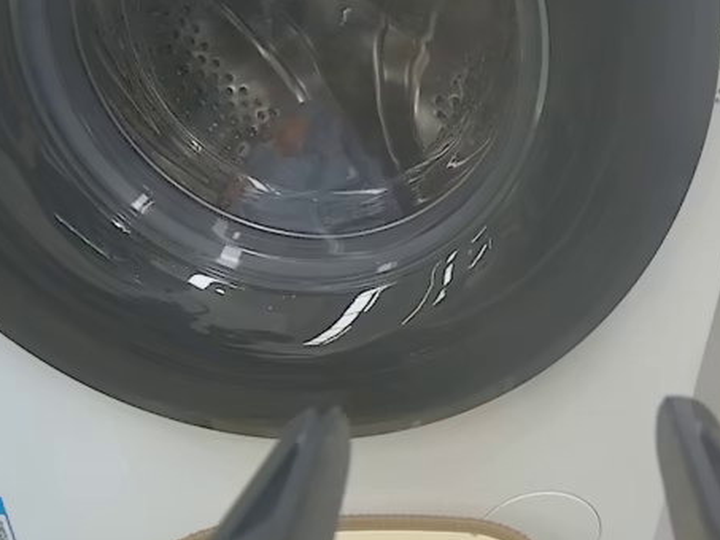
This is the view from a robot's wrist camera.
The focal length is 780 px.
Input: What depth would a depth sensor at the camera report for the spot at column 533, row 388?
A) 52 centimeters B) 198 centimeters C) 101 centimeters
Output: A
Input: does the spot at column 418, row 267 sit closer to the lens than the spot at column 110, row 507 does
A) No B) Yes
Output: B
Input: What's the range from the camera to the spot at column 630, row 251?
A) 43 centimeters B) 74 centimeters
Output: A
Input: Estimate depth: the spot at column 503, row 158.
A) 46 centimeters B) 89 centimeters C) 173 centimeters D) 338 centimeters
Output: A
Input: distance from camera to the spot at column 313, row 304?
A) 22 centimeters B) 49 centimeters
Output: B
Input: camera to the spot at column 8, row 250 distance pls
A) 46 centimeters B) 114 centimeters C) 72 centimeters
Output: A
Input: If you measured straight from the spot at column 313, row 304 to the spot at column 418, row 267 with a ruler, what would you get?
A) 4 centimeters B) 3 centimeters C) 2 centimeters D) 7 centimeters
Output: D
